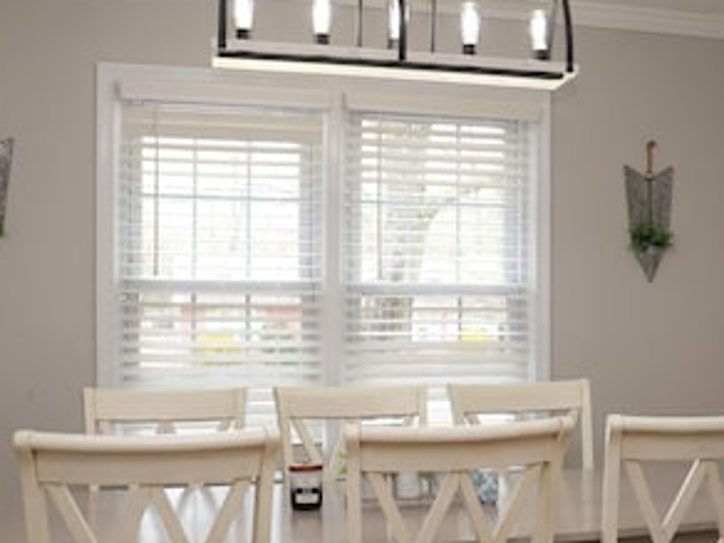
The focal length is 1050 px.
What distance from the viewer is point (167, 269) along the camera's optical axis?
415 centimetres

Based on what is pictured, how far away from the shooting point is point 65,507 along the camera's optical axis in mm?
2155

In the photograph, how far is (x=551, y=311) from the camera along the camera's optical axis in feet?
14.2

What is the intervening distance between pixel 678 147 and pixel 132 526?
3.10 m

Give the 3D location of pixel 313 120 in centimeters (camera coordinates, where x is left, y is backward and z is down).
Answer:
(18, -425, -59)

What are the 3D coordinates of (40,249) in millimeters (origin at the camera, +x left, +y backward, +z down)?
(1157, -4085, -72)

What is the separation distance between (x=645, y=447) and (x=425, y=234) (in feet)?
6.79

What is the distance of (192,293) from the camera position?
13.6ft

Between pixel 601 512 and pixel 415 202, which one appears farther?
pixel 415 202

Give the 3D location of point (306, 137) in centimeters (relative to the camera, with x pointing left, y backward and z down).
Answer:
(21, -424, -52)

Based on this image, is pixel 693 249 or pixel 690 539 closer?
pixel 690 539

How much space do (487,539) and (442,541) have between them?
7.4 inches

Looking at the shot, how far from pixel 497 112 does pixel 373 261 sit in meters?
0.80

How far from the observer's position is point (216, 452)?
2157 millimetres

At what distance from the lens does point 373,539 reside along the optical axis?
248cm

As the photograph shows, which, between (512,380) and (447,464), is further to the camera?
(512,380)

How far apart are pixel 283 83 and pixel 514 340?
138 cm

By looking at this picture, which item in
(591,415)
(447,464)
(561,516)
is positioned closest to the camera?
(447,464)

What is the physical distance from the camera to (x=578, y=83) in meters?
4.40

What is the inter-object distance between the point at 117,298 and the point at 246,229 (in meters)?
0.54

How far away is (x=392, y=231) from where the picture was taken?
14.0 ft

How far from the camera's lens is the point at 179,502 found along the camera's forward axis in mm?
3039

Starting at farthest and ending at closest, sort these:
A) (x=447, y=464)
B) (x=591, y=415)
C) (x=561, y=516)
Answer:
(x=591, y=415), (x=561, y=516), (x=447, y=464)
